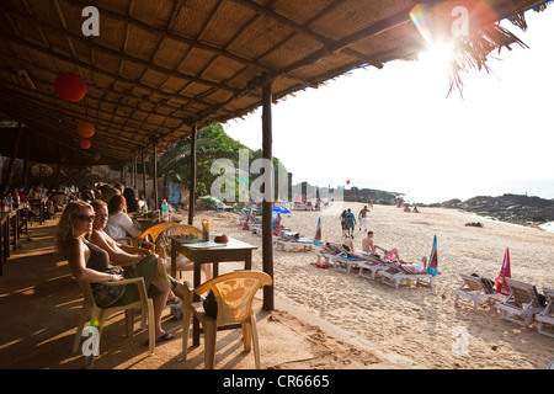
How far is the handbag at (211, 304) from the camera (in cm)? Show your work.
Edge pixels: (209, 291), (215, 319)
Real size ≈ 22.1 cm
Size in pixels = sqrt((215 - 209)^2 + (319 - 291)^2) = 29 px
Focal length ≈ 330 px
Distance from the camera = focal length * real size / size in pixels = 330 * 22.1 / 29 = 251.5 cm
